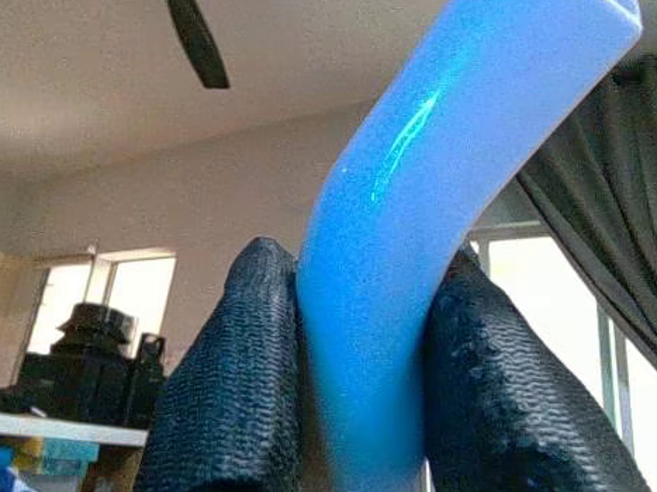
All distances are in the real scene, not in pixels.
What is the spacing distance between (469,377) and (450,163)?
2.8cm

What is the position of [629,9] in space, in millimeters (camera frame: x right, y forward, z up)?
(42, 80, 33)

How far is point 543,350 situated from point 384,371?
0.021 metres

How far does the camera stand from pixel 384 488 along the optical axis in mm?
80

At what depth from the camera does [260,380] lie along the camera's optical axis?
0.060 m

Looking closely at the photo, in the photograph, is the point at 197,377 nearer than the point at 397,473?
Yes

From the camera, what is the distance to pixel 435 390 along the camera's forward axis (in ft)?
0.240

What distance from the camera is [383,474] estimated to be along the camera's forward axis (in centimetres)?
7.9

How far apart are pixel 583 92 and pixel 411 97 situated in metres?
0.026

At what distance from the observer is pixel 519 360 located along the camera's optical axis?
0.204 ft

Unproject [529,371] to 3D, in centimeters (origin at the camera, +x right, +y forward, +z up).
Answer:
(2.1, 6.1, -1.3)

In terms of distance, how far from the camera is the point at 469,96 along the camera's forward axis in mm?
75

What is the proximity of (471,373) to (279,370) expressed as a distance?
21mm

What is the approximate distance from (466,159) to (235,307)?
0.036 meters

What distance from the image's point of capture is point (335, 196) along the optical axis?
77mm

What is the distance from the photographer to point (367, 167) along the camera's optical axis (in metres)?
0.075

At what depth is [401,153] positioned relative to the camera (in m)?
0.074

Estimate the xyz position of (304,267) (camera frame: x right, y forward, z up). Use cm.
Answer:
(-0.3, 7.8, -0.3)
